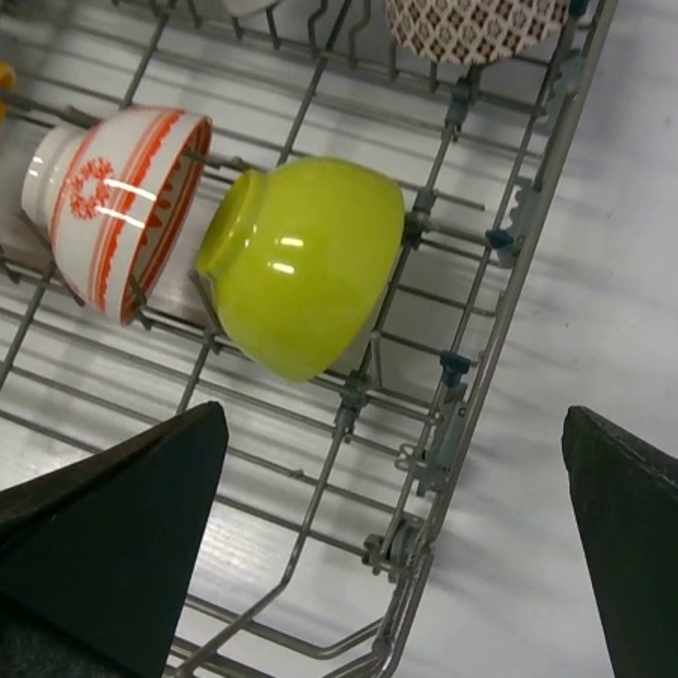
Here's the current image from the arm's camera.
**Question:** From the camera, how far is the lime green bowl seen at (302, 265)?
**Answer:** around 24.3 centimetres

**Question:** Which way to the lime green bowl seen at (302, 265) from the tool tip, left or right?
**Answer:** left

